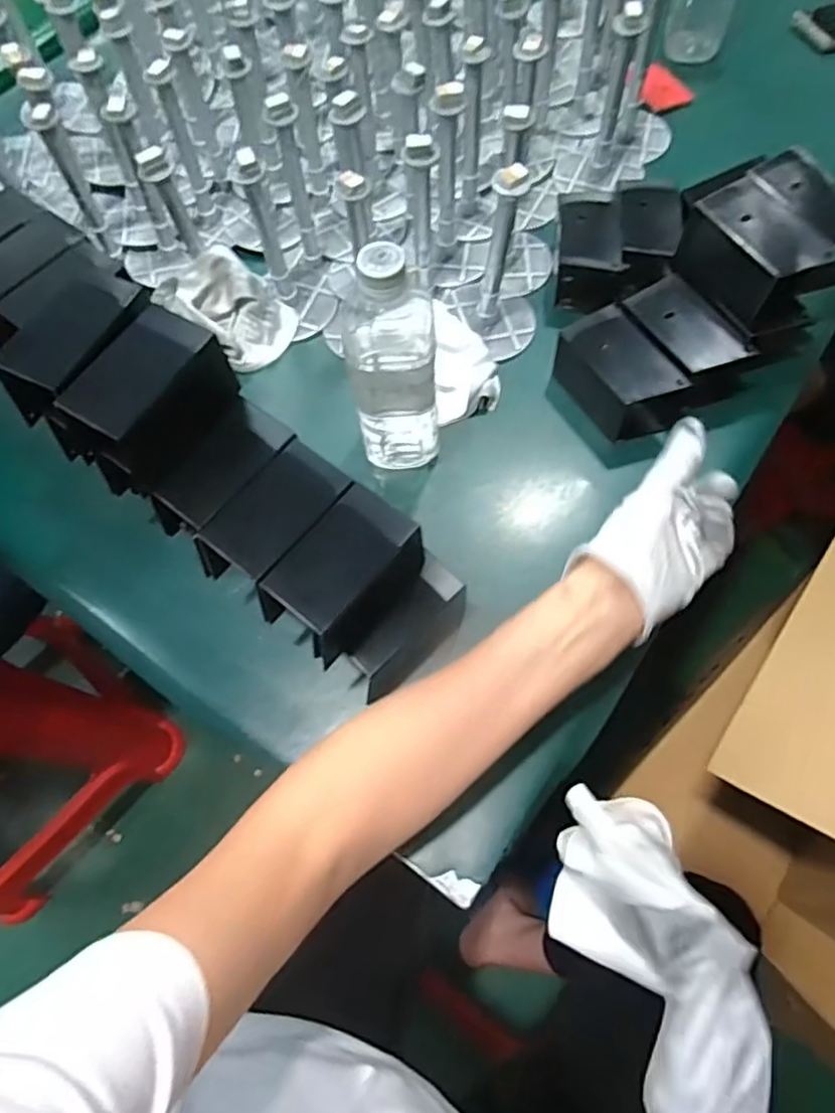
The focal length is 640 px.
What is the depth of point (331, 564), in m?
0.395
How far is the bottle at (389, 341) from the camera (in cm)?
47.3
